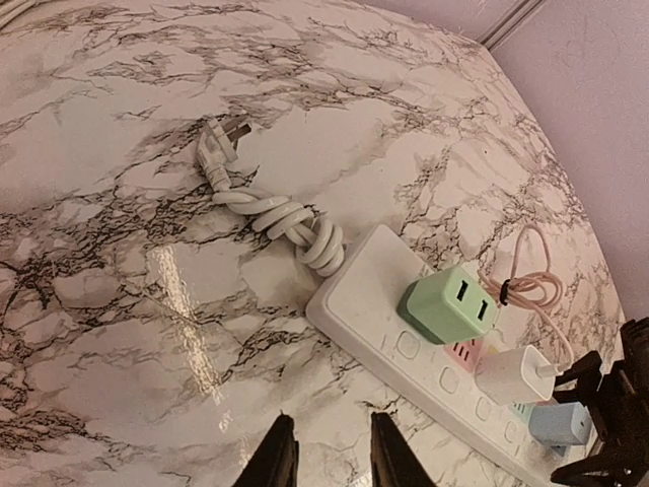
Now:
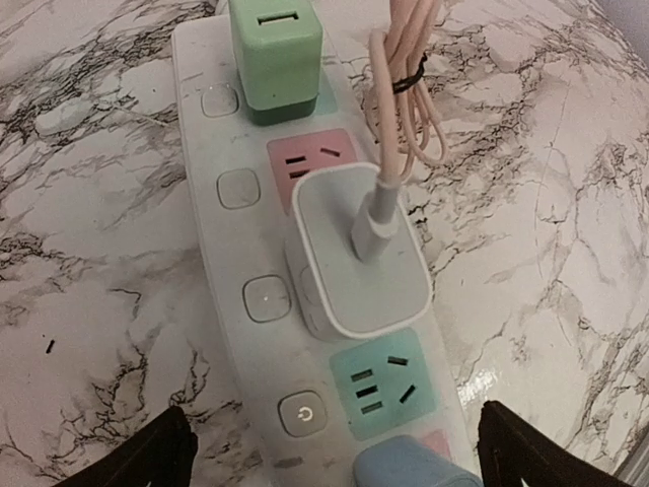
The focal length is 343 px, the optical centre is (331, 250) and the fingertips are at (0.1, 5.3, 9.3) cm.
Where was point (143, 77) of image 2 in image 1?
[170, 263]
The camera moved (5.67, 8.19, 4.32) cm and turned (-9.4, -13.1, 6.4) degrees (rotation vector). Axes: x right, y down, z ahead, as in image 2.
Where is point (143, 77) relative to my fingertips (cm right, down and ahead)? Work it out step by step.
Match in image 1: (170, 263)
Lens distortion: too large to triangulate
Depth by eye ≈ 15.8 cm
Right of the camera ≈ -10.7 cm
Down from the camera ≈ -9.8 cm
From the fingertips = (right, down, depth) - fingertips = (-10.7, -9.8, 15.8) - (0.1, 5.3, 9.3) = (-10.8, -15.1, 6.5) cm
Would closing now pinch that exact spot? no
